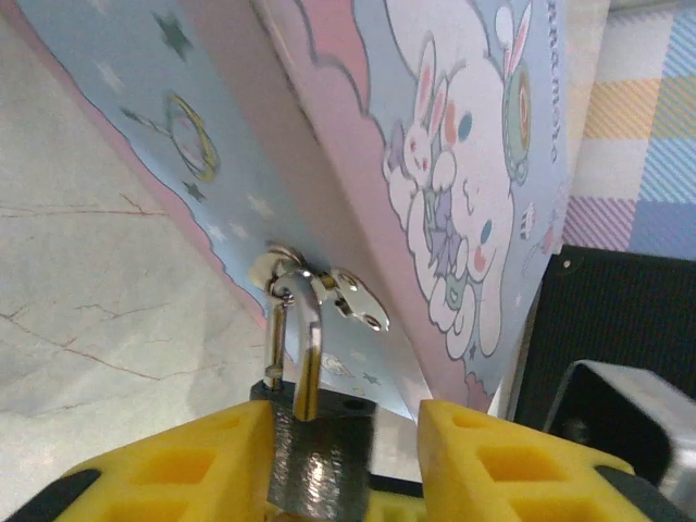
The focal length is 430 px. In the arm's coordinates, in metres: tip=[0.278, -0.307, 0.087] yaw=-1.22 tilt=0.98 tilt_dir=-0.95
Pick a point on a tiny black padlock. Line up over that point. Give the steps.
Tiny black padlock: at (324, 426)
Where the gripper would land: (333, 418)
Gap right in the picture ≈ -0.002 m
Gap up in the picture ≈ -0.002 m
Picture right, in the arm's axes = (cos(yaw), sin(yaw)) = (cos(-1.22), sin(-1.22)) = (0.344, -0.939)
Picture up, in the arm's axes = (-sin(yaw), cos(yaw)) = (0.939, 0.344)
Move = gap right · picture right + gap up · picture up = -0.002 · (0.344, -0.939) + (-0.002) · (0.939, 0.344) = (-0.003, 0.001) m
Target = tip + move = (0.278, -0.307) + (-0.003, 0.001) = (0.275, -0.306) m
Length of the move = √((-0.003)² + 0.001²) = 0.003 m
Lined up before moving (within 0.02 m)? 0.003 < 0.02, so yes
